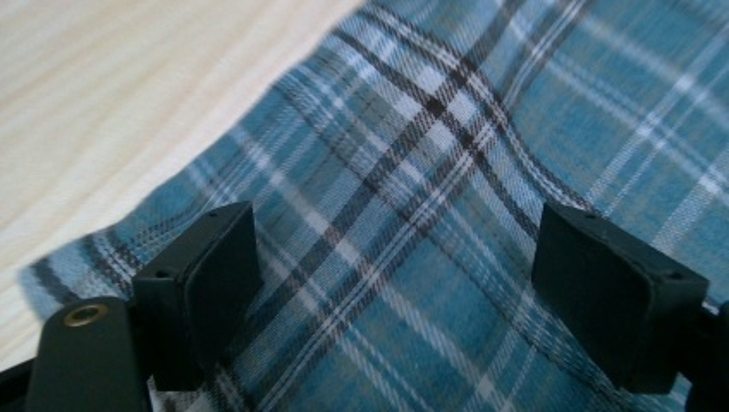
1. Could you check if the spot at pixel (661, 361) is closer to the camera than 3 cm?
No.
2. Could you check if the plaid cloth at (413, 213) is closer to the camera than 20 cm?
Yes.
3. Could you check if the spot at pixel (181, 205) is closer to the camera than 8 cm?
No.
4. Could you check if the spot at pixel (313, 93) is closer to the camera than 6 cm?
No.
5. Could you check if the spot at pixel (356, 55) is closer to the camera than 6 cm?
No.
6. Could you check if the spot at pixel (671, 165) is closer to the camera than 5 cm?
No.
